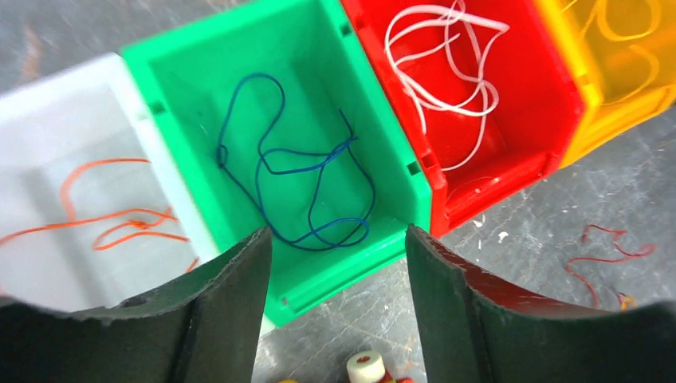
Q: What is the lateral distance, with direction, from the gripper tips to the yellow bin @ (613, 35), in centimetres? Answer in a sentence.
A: To line the gripper up with the yellow bin @ (613, 35), it needs to move 23.3cm to the right.
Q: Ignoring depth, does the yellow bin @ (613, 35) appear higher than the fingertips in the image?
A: Yes.
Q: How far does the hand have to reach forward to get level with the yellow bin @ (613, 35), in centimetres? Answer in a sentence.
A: Along the gripper's pointing direction, the yellow bin @ (613, 35) lies ahead of the fingertips by 20.6cm.
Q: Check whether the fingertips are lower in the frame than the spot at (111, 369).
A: No.
